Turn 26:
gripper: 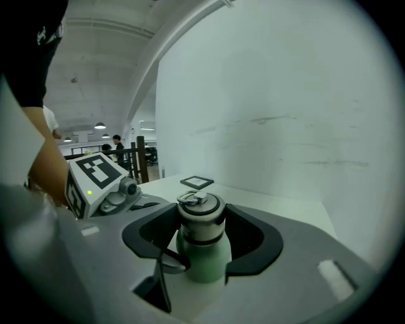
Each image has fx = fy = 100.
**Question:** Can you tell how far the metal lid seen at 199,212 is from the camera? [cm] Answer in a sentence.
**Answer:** I'd estimate 7.9 cm.

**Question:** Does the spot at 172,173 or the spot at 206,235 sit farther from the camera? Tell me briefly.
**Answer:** Farther: the spot at 172,173

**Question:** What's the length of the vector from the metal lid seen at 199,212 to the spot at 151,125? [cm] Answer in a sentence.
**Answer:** It's about 489.5 cm.

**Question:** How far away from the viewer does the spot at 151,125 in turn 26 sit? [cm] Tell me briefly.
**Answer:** Somewhere near 402.2 cm.

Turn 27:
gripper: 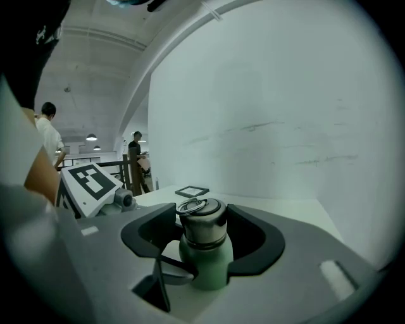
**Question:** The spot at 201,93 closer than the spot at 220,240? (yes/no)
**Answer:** no

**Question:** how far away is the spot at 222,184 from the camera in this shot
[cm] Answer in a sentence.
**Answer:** I'd say 44.6 cm.

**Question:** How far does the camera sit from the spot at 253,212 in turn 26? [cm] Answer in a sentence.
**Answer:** It's about 6.7 cm away.

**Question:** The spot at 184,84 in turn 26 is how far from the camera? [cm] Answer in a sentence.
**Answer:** I'd estimate 56.3 cm.

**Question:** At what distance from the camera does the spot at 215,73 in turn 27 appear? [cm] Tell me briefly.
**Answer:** 41.2 cm or so.

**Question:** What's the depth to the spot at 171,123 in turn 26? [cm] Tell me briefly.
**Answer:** Maybe 72.7 cm.

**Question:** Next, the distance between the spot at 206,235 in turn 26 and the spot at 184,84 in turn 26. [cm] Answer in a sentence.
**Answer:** I'd say 78.0 cm.

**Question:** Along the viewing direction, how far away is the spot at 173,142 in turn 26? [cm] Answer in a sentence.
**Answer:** The depth is 73.7 cm.

